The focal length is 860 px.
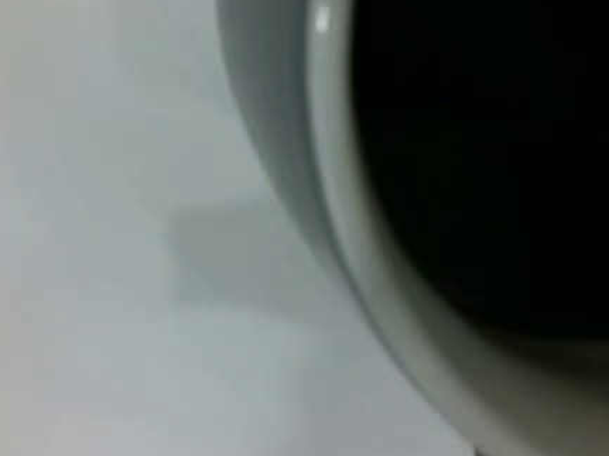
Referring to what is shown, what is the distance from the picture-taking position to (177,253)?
17.8 cm

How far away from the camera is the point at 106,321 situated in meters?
0.184

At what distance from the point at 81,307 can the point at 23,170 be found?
0.033 m

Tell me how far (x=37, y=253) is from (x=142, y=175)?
0.095ft

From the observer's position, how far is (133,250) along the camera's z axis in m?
0.177

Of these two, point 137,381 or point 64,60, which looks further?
point 137,381

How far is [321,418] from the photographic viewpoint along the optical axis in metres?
0.197

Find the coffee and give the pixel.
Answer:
[541, 84]

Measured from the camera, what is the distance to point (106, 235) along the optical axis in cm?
17.6

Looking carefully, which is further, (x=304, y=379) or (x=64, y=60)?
(x=304, y=379)

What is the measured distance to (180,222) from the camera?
0.175 meters

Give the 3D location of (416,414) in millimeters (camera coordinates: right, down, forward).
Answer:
(25, 42, 197)

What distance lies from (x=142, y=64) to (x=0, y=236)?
48 millimetres

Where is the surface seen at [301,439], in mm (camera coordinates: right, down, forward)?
(-1, 49, 199)

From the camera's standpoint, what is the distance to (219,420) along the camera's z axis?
0.196 metres

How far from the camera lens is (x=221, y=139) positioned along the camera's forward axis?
168mm

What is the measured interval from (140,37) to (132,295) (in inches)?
2.19
